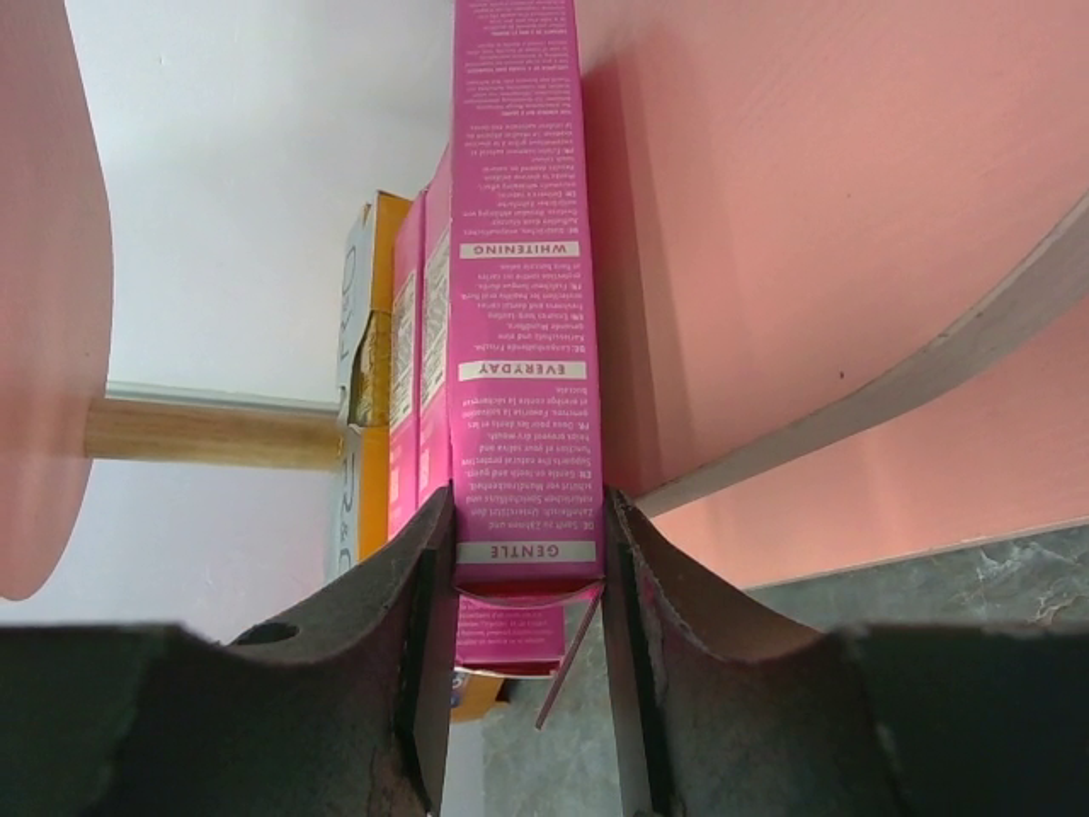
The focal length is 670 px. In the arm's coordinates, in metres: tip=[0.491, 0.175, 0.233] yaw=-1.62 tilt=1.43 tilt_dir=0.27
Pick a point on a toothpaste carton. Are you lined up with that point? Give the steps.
Toothpaste carton: pixel (410, 239)
Where the gripper would land if lowered vertically: right of the picture
Gap right in the picture ~ -0.076 m
Gap up in the picture ~ 0.112 m
Picture right, in the arm's axes = (cos(yaw), sin(yaw)) = (cos(-1.62), sin(-1.62)) = (-0.049, -0.999)
Picture up, in the arm's axes = (-sin(yaw), cos(yaw)) = (0.999, -0.049)
Move = gap right * picture right + gap up * picture up = -0.076 * (-0.049, -0.999) + 0.112 * (0.999, -0.049) = (0.116, 0.070) m
Goal = tip + move = (0.491, 0.175) + (0.116, 0.070) = (0.607, 0.245) m
Length of the move = sqrt(0.116**2 + 0.070**2) = 0.135 m
Lined up (within 0.02 m)? 0.135 >= 0.02, so no
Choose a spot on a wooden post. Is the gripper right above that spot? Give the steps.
Wooden post: pixel (126, 429)
Where the gripper would land if lowered vertically: right of the picture
Gap right in the picture ~ -0.211 m
Gap up in the picture ~ 0.067 m
Picture right, in the arm's axes = (cos(yaw), sin(yaw)) = (cos(-1.62), sin(-1.62)) = (-0.049, -0.999)
Picture up, in the arm's axes = (-sin(yaw), cos(yaw)) = (0.999, -0.049)
Move = gap right * picture right + gap up * picture up = -0.211 * (-0.049, -0.999) + 0.067 * (0.999, -0.049) = (0.077, 0.208) m
Goal = tip + move = (0.491, 0.175) + (0.077, 0.208) = (0.568, 0.383) m
Length of the move = sqrt(0.077**2 + 0.208**2) = 0.222 m
Lined up (within 0.02 m)? 0.222 >= 0.02, so no
